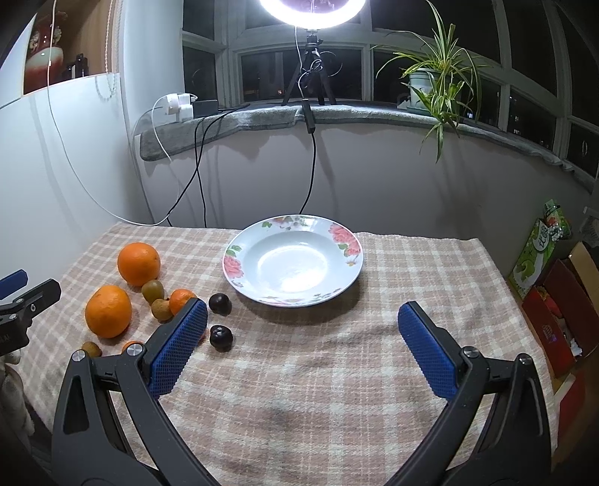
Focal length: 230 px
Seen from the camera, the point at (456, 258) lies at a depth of 30.6 cm.
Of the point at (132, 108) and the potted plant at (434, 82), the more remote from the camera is the point at (132, 108).
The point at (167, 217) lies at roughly 58.2 cm from the camera.
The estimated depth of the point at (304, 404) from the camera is 15.8 cm.
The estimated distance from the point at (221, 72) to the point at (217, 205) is 86.5 cm.
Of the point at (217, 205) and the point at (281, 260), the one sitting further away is the point at (217, 205).
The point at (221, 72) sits 90.9 cm from the camera.
